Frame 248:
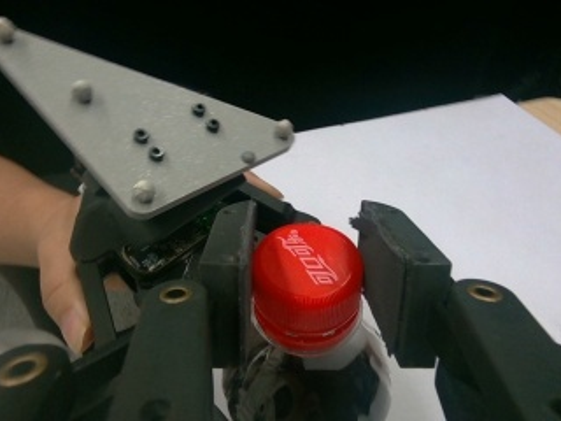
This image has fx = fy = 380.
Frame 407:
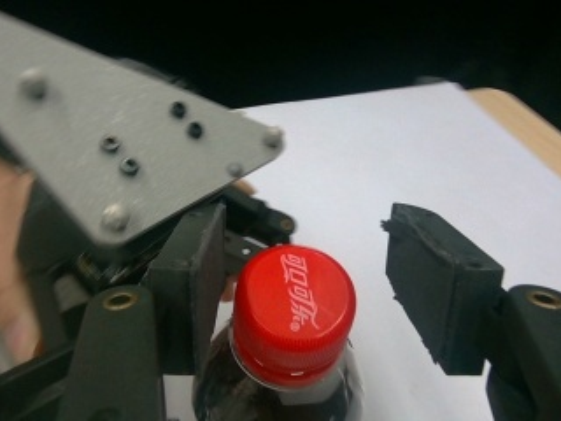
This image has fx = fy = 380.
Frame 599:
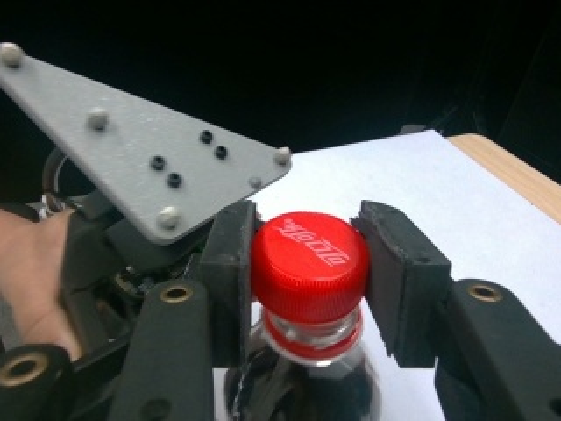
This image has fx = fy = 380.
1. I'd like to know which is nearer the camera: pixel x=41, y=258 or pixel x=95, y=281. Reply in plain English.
Should be pixel x=95, y=281.
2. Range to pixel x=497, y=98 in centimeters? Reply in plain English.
About 149.8 centimeters from the camera.
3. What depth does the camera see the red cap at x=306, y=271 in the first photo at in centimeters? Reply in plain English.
Approximately 8.9 centimeters.
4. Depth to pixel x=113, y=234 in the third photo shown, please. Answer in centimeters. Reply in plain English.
The camera is 13.0 centimeters from pixel x=113, y=234 in the third photo shown.
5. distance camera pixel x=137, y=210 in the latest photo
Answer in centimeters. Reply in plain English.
Looks like 9.6 centimeters.
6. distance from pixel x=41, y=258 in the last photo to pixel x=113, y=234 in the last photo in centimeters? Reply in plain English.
Roughly 5.9 centimeters in a straight line.
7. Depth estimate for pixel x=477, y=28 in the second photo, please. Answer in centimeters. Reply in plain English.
About 136.1 centimeters.
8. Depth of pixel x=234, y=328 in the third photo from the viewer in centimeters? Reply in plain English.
The camera is 7.5 centimeters from pixel x=234, y=328 in the third photo.
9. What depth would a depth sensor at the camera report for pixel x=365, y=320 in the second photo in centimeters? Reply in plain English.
31.2 centimeters, roughly.
